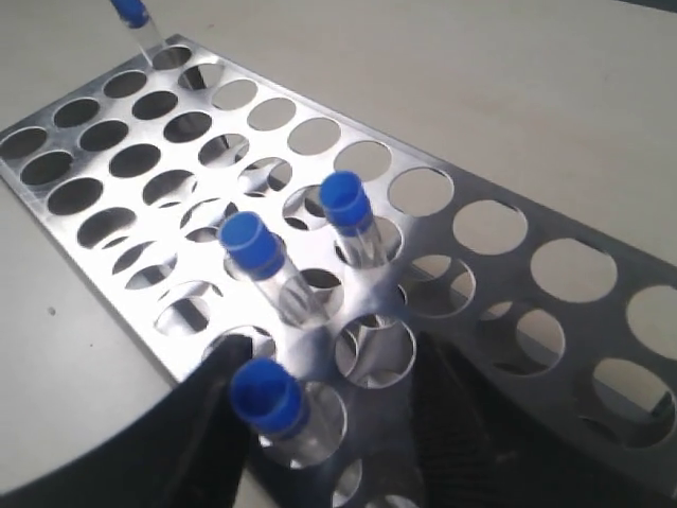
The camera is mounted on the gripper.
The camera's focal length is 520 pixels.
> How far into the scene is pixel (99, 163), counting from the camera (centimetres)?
20.6 cm.
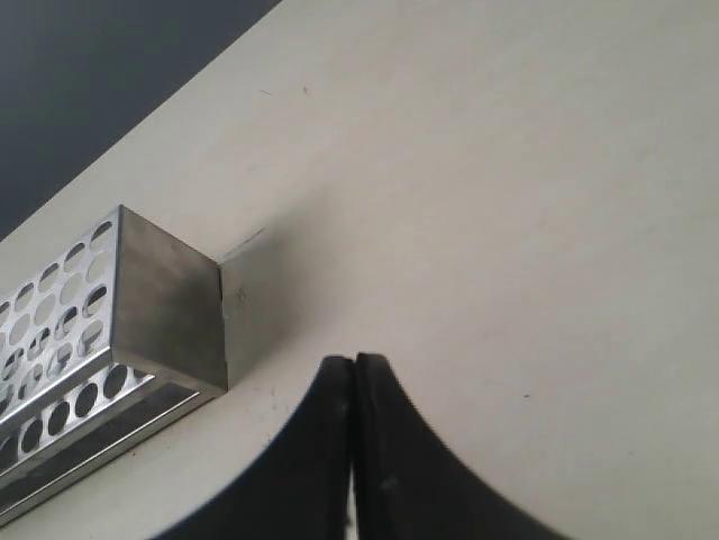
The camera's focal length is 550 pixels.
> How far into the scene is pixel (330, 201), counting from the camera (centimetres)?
37.3 cm.
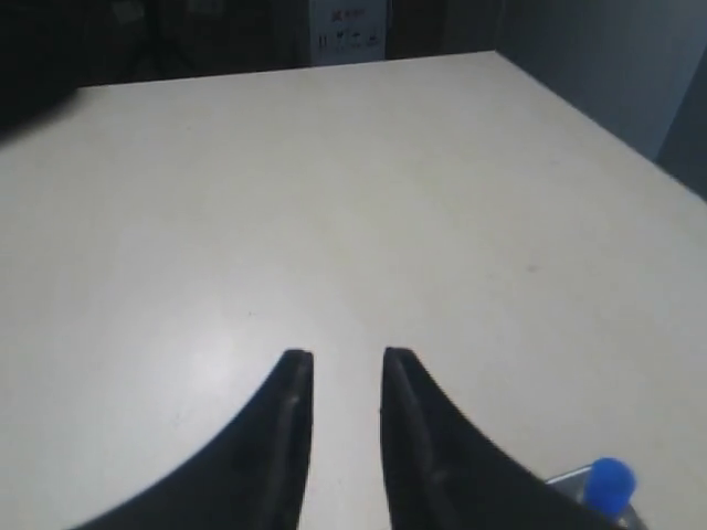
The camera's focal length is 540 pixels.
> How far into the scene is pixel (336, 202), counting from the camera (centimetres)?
45.5 cm.
